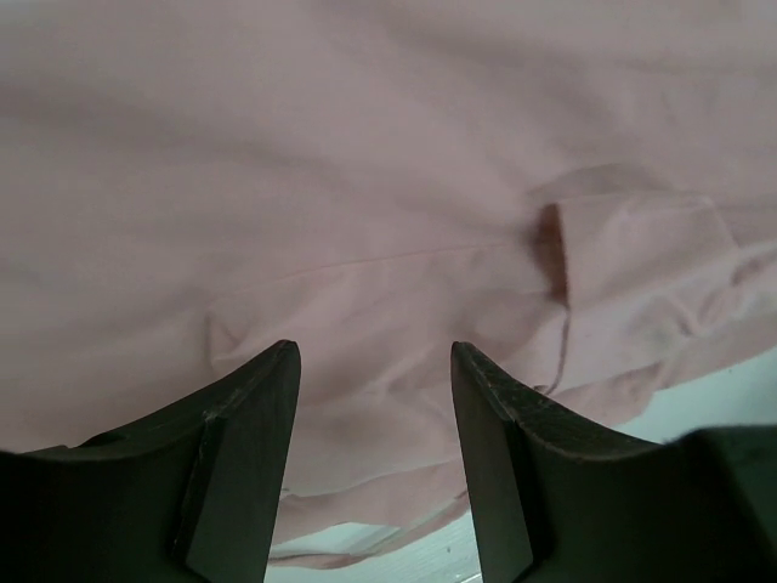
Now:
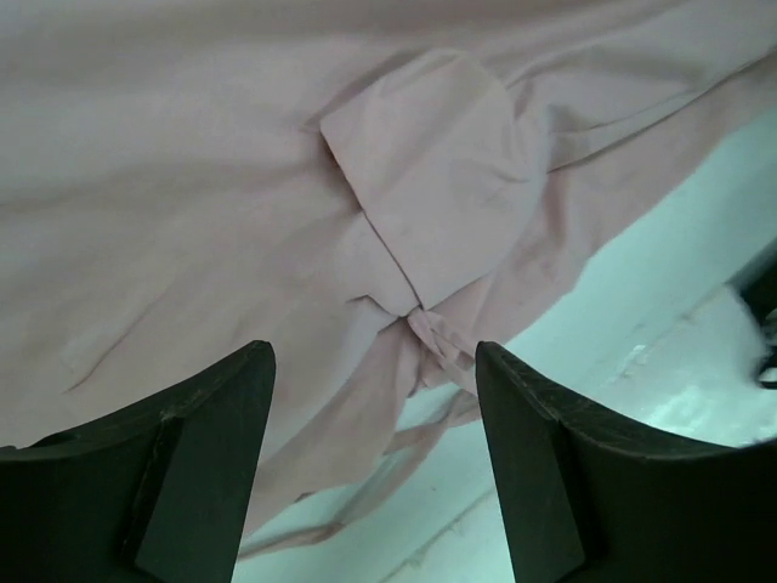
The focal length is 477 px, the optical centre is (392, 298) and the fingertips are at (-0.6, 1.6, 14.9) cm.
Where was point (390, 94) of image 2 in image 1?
[636, 213]
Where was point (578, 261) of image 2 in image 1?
[651, 392]
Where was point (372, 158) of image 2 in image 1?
[597, 264]
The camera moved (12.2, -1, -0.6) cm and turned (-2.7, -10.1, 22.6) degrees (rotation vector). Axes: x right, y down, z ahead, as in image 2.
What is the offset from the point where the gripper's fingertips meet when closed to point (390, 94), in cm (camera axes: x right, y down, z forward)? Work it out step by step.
Same point in image 1: (636, 213)
Lens distortion: small
Without the rotation = (636, 213) rotated by (2.7, 10.1, -22.6) degrees = (691, 63)
Shift in x = 691 − 390 = 301 px
Pixels from centre = 691 − 392 = 299 px
Depth = (focal length × move right − pixels from centre × move ahead) ÷ shift = (477 × 12.2 − 299 × (-0.6)) ÷ 301 = (5819.4 − (-179.4)) ÷ 301 = 5998.8 ÷ 301 = 19.9 cm
Right of the camera = (x − centre x) × depth ÷ focal length = (390 − 392) × 19.9 ÷ 477 = -0.1 cm
Down from the camera = (y − centre y) × depth ÷ focal length = (94 − 298) × 19.9 ÷ 477 = -8.5 cm
From the fingertips = (right, down, depth) − fingertips = (-0.1, -8.5, 19.9) − (-0.6, 1.6, 14.9) = (0.5, -10.1, 5.0) cm
Between the fingers? no
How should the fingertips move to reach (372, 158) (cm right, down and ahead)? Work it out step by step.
Same point in image 1: (597, 264)
Lens distortion: small
Without the rotation = (597, 264) rotated by (2.7, 10.1, -22.6) degrees = (668, 136)
Shift in x = 668 − 372 = 296 px
Pixels from centre = 668 − 392 = 276 px
Depth = (focal length × move right − pixels from centre × move ahead) ÷ shift = (477 × 12.2 − 276 × (-0.6)) ÷ 296 = (5819.4 − (-165.6)) ÷ 296 = 5985 ÷ 296 = 20.2 cm
Right of the camera = (x − centre x) × depth ÷ focal length = (372 − 392) × 20.2 ÷ 477 = -0.8 cm
Down from the camera = (y − centre y) × depth ÷ focal length = (158 − 298) × 20.2 ÷ 477 = -5.9 cm
From the fingertips = (right, down, depth) − fingertips = (-0.8, -5.9, 20.2) − (-0.6, 1.6, 14.9) = (-0.2, -7.5, 5.3) cm
Between the fingers? no
